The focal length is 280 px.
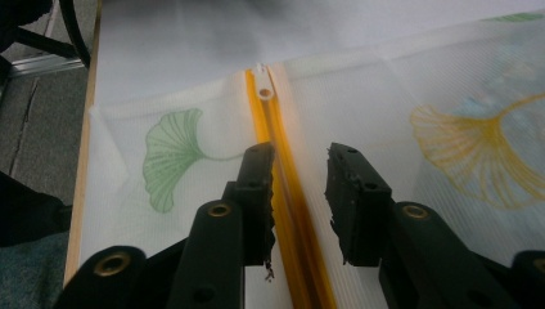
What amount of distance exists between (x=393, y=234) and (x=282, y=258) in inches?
1.78

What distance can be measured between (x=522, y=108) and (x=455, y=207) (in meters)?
0.072

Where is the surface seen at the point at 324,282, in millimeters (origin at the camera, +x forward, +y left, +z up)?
(92, -17, -42)

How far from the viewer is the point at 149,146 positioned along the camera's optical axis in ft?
0.455

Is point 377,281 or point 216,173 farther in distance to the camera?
point 216,173

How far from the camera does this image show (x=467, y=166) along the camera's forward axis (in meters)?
0.122

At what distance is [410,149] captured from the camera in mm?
129

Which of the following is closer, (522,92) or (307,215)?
(307,215)

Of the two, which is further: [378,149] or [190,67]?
[190,67]

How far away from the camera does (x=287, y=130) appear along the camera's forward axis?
0.451 feet

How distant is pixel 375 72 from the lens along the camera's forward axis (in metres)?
0.152

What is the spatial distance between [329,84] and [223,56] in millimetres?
66

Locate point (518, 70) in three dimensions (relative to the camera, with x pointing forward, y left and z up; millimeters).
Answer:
(144, -128, 43)

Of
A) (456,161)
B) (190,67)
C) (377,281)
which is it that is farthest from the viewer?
(190,67)

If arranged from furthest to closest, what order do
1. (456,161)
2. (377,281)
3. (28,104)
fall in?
(28,104)
(456,161)
(377,281)

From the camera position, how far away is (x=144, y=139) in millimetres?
140

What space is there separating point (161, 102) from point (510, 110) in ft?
0.573

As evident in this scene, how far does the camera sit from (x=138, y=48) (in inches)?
6.79

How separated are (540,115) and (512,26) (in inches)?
2.54

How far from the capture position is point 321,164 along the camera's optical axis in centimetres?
11.6

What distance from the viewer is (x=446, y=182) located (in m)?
0.120

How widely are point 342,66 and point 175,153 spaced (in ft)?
0.330

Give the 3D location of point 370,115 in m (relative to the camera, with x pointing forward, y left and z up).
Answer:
(0.139, -0.049, 0.019)
